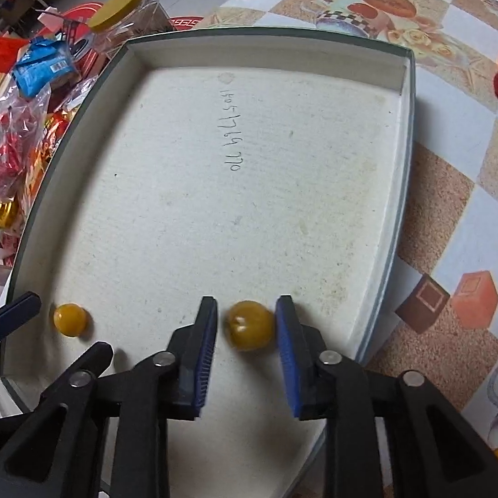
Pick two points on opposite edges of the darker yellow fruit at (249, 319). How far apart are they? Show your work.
Real size: about 2.2 cm
Endpoints: (246, 300), (255, 350)
Size in the image = sqrt((255 - 246)^2 + (350 - 300)^2) = 51 px
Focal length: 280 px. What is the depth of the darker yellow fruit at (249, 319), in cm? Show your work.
Distance = focal length * real size / size in the image = 280 * 2.2 / 51 = 12.1 cm
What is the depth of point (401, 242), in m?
0.123
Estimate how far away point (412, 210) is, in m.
0.125
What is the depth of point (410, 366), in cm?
10.8
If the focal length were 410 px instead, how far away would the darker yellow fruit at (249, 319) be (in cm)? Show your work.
Distance = focal length * real size / size in the image = 410 * 2.2 / 51 = 17.7 cm
